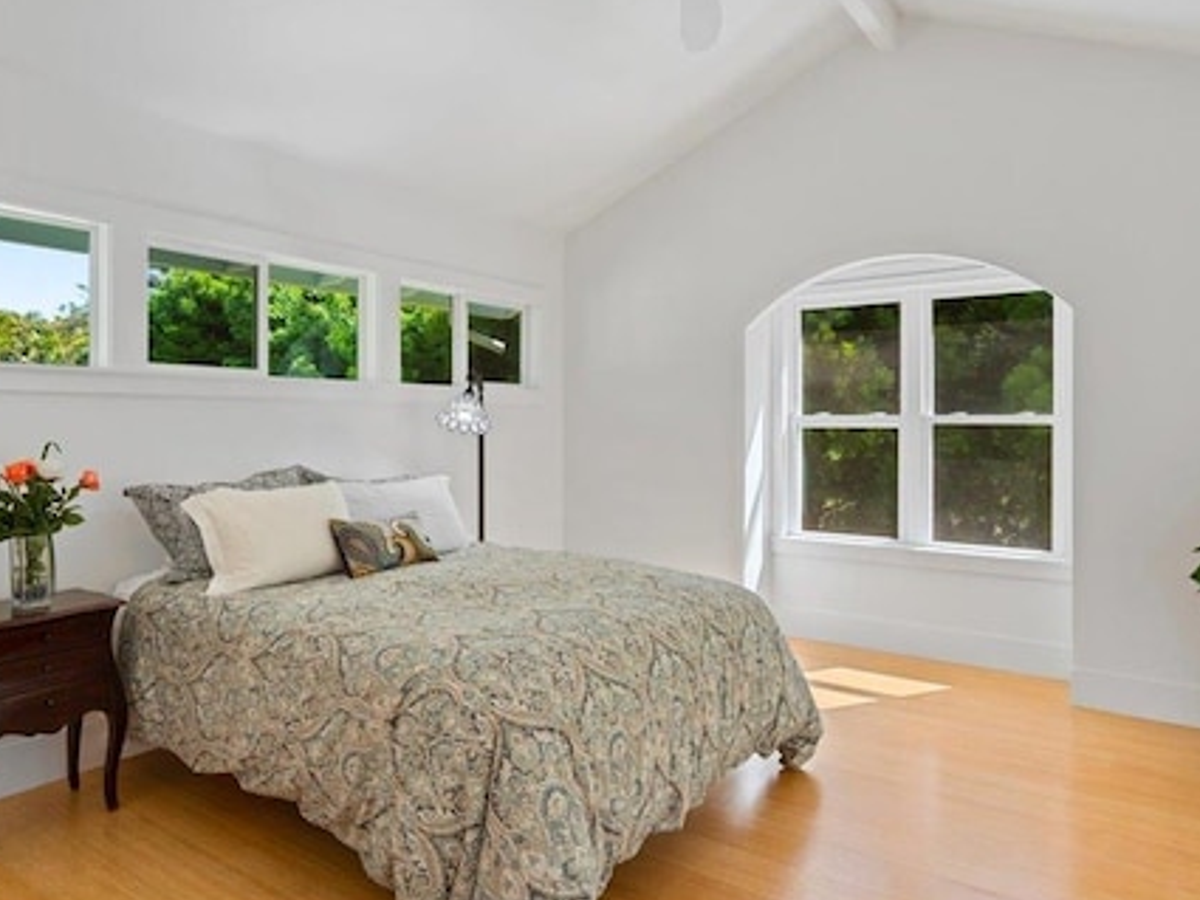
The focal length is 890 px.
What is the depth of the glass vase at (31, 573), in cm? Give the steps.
Endpoints: (29, 536), (35, 610)
Actual span ~ 23.7 cm
Span in pixels = sqrt((35 - 29)**2 + (610 - 536)**2) = 74 px
Distance = focal length * actual span / span in pixels = 890 * 23.7 / 74 = 285.0 cm
